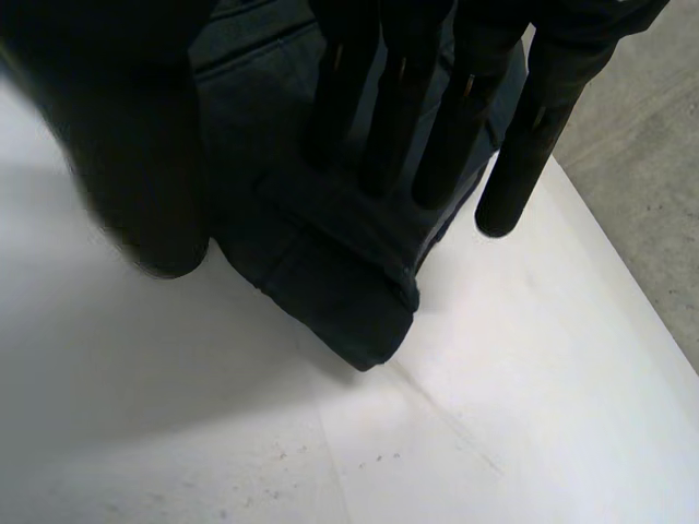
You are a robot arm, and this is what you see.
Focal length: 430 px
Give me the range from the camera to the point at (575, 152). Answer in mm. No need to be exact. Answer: ~599 millimeters
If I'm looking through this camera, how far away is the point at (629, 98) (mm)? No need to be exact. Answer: ~552 millimeters
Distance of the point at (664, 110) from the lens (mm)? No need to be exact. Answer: ~524 millimeters
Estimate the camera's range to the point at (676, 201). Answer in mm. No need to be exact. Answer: ~511 millimeters
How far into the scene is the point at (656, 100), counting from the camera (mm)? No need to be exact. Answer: ~530 millimeters
